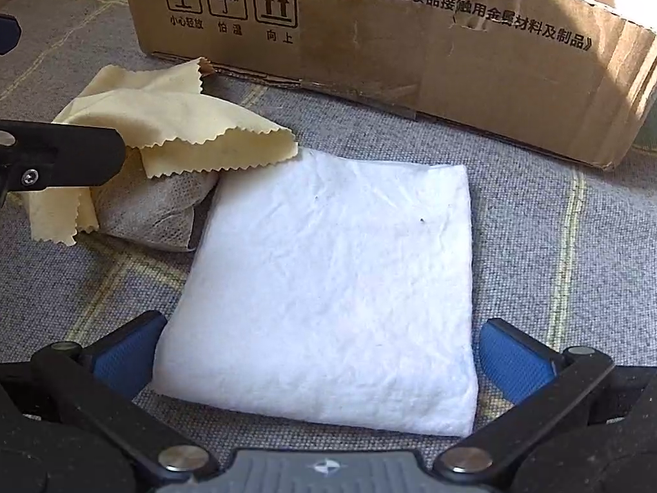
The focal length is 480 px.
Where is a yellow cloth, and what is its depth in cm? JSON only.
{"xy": [182, 130], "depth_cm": 16.3}
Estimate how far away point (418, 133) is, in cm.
20.6
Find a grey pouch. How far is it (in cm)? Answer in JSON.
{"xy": [161, 211], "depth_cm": 15.8}
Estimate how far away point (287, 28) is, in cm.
19.7
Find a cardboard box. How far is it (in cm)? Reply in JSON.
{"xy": [505, 51], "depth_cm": 16.8}
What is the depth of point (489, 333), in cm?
13.5
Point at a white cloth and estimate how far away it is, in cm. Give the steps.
Position in the image: (326, 302)
Edges: (190, 272), (470, 303)
Apparent size = √((470 - 190)² + (303 - 272)²) = 282 px
Actual size ≈ 9.5 cm
Distance from the camera = focal length · actual size / apparent size = 480 · 9.5 / 282 = 16.2 cm
